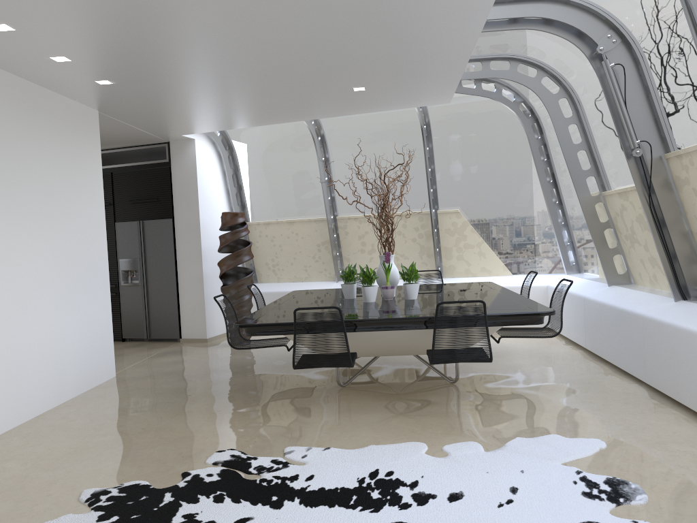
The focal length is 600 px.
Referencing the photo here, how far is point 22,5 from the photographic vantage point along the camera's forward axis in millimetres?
3690

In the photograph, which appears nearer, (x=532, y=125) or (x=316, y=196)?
(x=532, y=125)

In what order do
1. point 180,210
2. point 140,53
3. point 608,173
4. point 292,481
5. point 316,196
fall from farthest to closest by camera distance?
point 316,196
point 180,210
point 608,173
point 140,53
point 292,481

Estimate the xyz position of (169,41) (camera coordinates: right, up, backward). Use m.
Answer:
(-1.32, 1.63, -4.47)

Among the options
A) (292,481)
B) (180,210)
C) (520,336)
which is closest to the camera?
(292,481)

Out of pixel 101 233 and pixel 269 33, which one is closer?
pixel 269 33

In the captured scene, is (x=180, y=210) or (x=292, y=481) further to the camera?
(x=180, y=210)

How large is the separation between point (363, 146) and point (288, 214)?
1649 millimetres

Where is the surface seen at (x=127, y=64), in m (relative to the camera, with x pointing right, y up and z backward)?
(-1.81, 1.62, -4.96)

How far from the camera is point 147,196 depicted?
8833 millimetres

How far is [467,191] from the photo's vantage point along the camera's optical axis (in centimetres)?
855

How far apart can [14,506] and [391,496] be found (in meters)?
2.07

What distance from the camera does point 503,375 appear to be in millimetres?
5762

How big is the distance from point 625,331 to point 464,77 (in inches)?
122

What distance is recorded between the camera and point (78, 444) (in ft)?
14.3

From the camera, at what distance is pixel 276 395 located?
5455mm

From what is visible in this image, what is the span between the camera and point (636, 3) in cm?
439

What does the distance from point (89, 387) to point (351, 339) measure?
113 inches

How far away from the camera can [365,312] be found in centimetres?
499

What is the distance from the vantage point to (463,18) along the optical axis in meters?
4.30

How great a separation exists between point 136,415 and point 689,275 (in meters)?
4.68

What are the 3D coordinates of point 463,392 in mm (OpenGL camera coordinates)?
(998, -1133, -5220)

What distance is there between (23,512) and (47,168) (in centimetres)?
331
